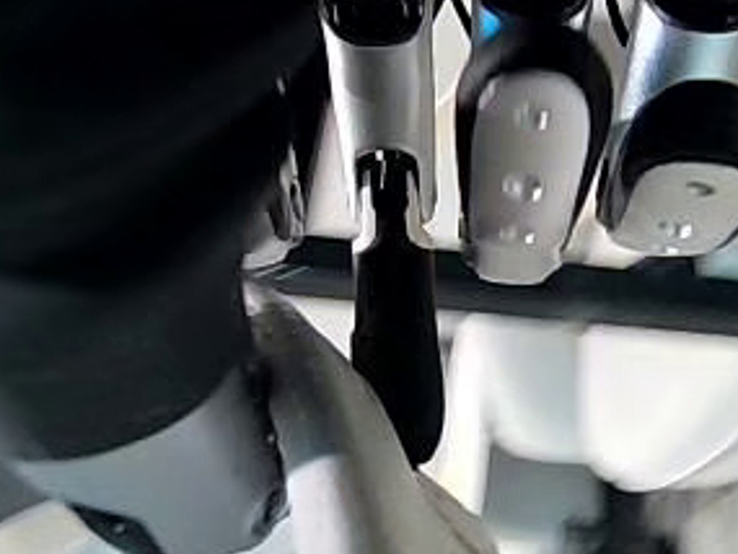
(1) From the camera, how far is pixel (299, 521)? Round it.
Solution: About 8 centimetres from the camera.
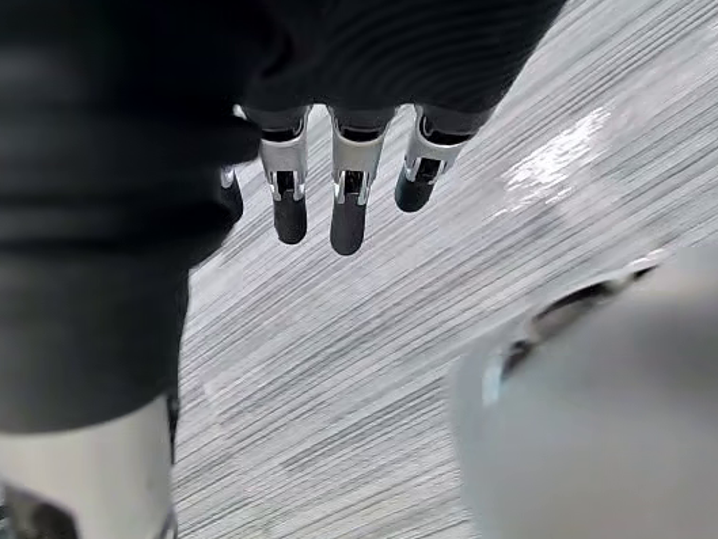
(2) From the camera, how far is pixel (368, 97)? Round it.
Solution: About 7 centimetres from the camera.
